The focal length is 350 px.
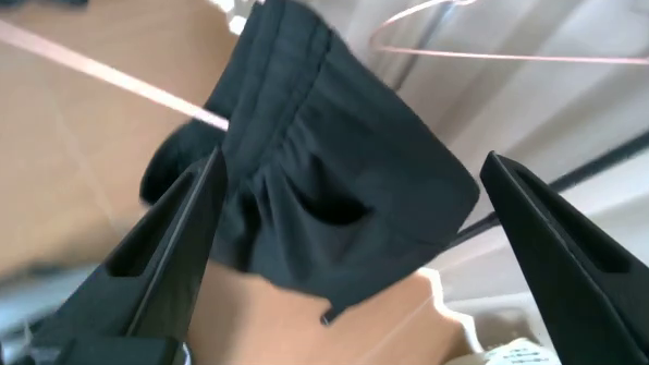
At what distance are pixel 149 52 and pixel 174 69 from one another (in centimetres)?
13.2

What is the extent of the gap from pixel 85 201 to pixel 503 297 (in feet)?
4.373

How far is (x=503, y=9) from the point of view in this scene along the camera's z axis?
24.20 inches

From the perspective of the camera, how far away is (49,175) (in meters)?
1.144

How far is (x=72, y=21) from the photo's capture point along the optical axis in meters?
1.456

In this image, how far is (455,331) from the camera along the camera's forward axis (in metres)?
1.280

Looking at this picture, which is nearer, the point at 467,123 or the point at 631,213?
the point at 631,213

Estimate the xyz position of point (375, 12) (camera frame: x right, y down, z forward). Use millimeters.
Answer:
(127, -424, 866)

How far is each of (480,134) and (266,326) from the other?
876 mm

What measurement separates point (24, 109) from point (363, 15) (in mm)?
1192

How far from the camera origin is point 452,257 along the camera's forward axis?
3.878 feet

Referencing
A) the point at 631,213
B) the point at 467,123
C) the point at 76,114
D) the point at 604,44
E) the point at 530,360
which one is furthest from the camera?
the point at 76,114

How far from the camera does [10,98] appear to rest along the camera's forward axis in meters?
1.210

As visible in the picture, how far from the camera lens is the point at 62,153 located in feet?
3.900

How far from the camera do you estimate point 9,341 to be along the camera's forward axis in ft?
2.620

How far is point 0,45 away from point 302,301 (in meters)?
1.445

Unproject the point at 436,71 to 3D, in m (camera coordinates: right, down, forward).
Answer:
(0.254, -0.252, 0.786)

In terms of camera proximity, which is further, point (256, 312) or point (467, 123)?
point (256, 312)

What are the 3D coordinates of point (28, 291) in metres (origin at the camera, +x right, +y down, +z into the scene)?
(-0.700, 0.258, 0.829)

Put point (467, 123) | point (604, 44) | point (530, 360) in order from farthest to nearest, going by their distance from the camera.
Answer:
point (530, 360) → point (467, 123) → point (604, 44)

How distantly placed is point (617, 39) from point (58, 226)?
4.708 ft

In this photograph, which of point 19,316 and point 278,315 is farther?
point 278,315

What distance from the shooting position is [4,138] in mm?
1149
